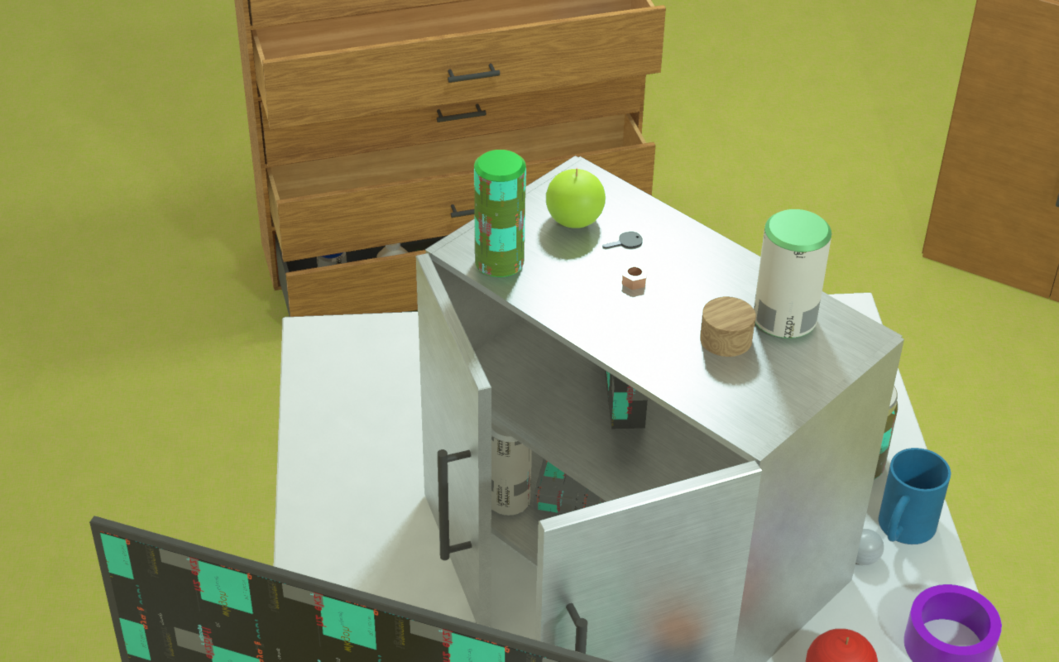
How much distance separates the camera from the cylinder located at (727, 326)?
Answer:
1.71 m.
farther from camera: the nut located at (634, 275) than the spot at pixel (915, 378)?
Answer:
No.
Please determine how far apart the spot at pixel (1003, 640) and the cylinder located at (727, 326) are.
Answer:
1.50 m.
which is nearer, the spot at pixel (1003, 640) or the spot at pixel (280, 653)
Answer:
The spot at pixel (280, 653).
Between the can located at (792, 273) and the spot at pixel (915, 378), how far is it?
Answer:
1.85 m.
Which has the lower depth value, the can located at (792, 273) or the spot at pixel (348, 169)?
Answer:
The can located at (792, 273).
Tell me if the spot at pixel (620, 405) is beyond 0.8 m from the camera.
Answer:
Yes.
